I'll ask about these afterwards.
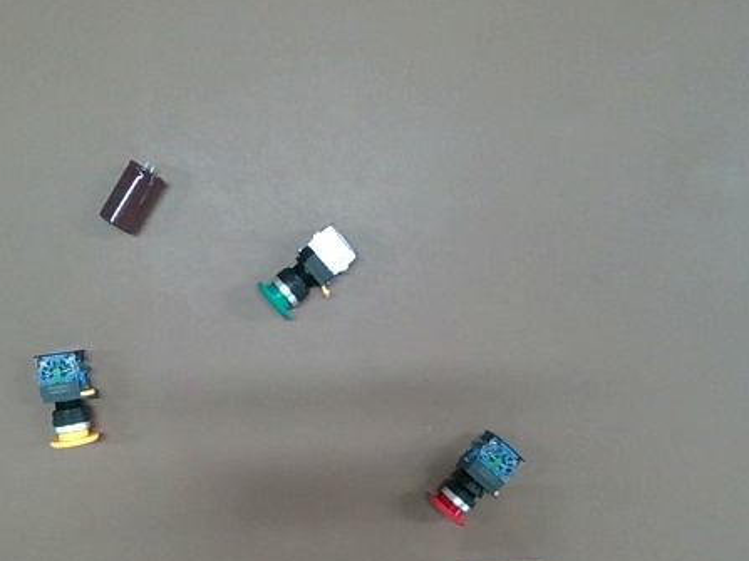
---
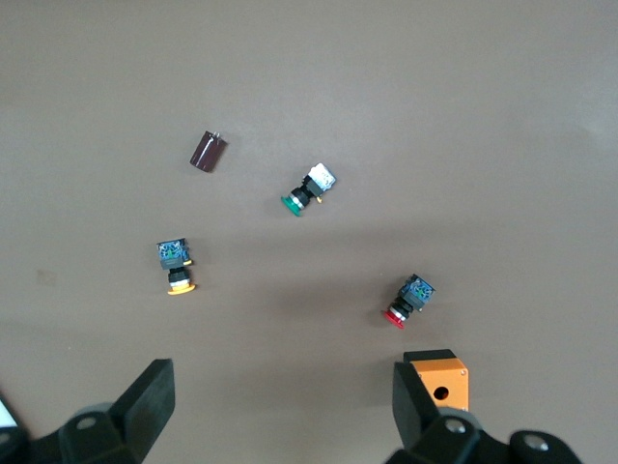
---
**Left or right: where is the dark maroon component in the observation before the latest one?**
Left

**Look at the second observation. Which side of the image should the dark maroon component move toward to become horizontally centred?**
Right

